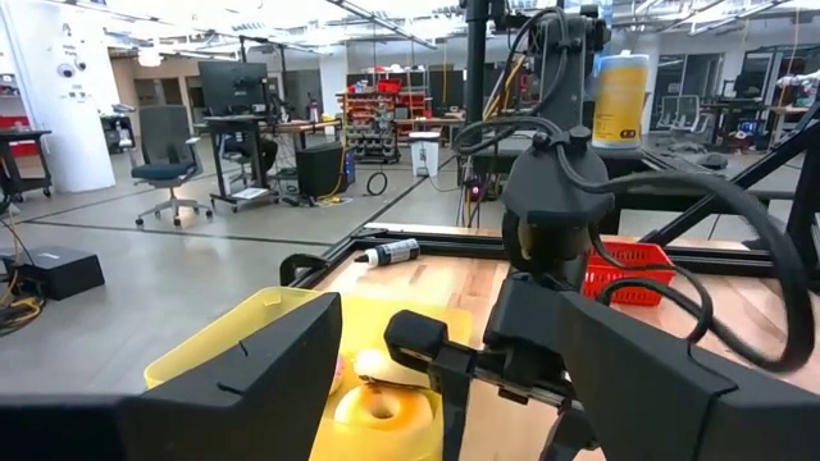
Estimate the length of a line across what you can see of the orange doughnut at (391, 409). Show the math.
Actual size ≈ 7.9 cm
Edges: (340, 401), (431, 414)
Apparent size = √((431 - 340)² + (414 - 401)²) = 92 px
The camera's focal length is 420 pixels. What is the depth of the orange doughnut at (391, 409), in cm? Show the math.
Depth = focal length · actual size / apparent size = 420 · 7.9 / 92 = 36.1 cm
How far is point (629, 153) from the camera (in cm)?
99.8
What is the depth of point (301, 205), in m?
4.570
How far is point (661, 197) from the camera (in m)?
0.989
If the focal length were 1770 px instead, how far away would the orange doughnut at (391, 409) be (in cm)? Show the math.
Depth = focal length · actual size / apparent size = 1770 · 7.9 / 92 = 152.0 cm
